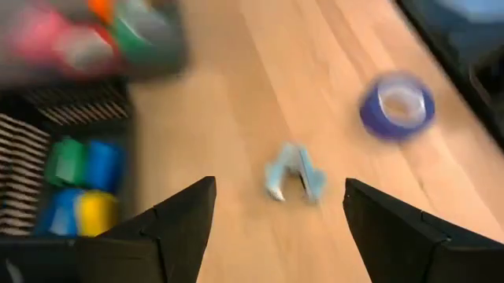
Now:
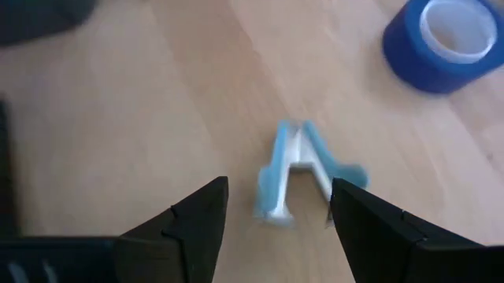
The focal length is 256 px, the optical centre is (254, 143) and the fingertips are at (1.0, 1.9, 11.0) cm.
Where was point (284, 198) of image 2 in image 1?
[279, 184]
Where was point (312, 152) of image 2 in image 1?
[300, 162]
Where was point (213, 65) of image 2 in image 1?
[251, 108]
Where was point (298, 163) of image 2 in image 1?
[292, 166]
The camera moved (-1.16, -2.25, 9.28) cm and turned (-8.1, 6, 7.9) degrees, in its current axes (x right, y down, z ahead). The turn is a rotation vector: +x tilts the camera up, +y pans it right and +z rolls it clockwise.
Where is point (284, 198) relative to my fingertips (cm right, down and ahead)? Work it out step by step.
In image 1: (279, 184)
Lens distortion: small
With the camera's turn undone = (279, 184) rotated by (8.1, -6, -7.9) degrees = (255, 146)
Disparity in y = 146 - 198 = -52 px
Pixels from centre = 146 - 143 = 3 px
Depth = (focal length · move down - pixels from centre · move ahead) / disparity = (256 · (-2.25) - 3 · 9.28) / (-52) = (-576 - 27.84) / (-52) = -603.84 / (-52) = 11.6 cm
Right of the camera = (x - centre x) · depth / focal length = (284 - 254) · 11.6 / 256 = 1.4 cm
Down from the camera = (y - centre y) · depth / focal length = (198 - 143) · 11.6 / 256 = 2.5 cm
Offset = (right, down, depth) - fingertips = (1.4, 2.5, 11.6) - (1.0, 1.9, 11.0) = (0.4, 0.6, 0.6) cm
If I closed now, would that point be between the fingertips? yes
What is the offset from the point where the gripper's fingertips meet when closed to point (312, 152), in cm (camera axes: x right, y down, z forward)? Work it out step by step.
In image 1: (300, 162)
Lens distortion: small
With the camera's turn undone = (300, 162) rotated by (8.1, -6, -7.9) degrees = (272, 121)
Disparity in x = 272 - 312 = -40 px
Pixels from centre = 272 - 254 = 18 px
Depth = (focal length · move right - pixels from centre · move ahead) / disparity = (256 · (-1.16) - 18 · 9.28) / (-40) = (-296.96 - 167.04) / (-40) = -464 / (-40) = 11.6 cm
Right of the camera = (x - centre x) · depth / focal length = (312 - 254) · 11.6 / 256 = 2.6 cm
Down from the camera = (y - centre y) · depth / focal length = (152 - 143) · 11.6 / 256 = 0.4 cm
Offset = (right, down, depth) - fingertips = (2.6, 0.4, 11.6) - (1.0, 1.9, 11.0) = (1.6, -1.5, 0.6) cm
If I closed now, would that point be between the fingertips? maybe
